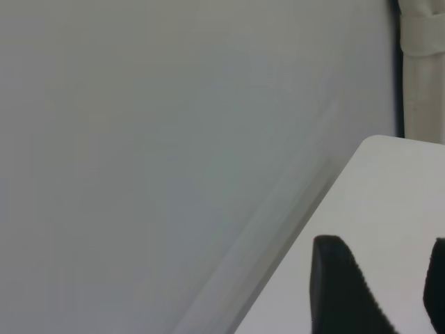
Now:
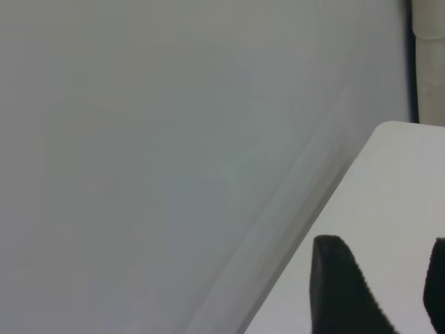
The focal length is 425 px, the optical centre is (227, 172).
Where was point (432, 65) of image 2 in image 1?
[419, 82]
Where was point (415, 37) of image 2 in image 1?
[403, 53]
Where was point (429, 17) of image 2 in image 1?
[417, 35]
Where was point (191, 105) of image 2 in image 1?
[182, 113]
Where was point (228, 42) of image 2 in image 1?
[220, 51]
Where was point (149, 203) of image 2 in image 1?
[137, 210]
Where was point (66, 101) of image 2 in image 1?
[56, 105]
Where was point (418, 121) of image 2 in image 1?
[404, 137]
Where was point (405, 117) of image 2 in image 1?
[391, 133]
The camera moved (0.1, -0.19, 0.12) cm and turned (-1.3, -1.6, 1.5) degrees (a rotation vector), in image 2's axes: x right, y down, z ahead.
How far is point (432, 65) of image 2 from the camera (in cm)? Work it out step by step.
Same point in image 1: (419, 82)
Lens distortion: small
Without the rotation = (419, 82) rotated by (1.3, 1.6, -1.5) degrees = (432, 65)
Parallax in x = 432 - 432 = 0 px, too small to triangulate
Depth ≈ 109.9 cm
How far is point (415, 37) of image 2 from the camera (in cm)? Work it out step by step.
Same point in image 1: (403, 53)
Lens distortion: small
Without the rotation = (403, 53) rotated by (1.3, 1.6, -1.5) degrees = (415, 36)
Parallax in y = 36 - 37 = -1 px, too small to triangulate
Depth ≈ 107.5 cm
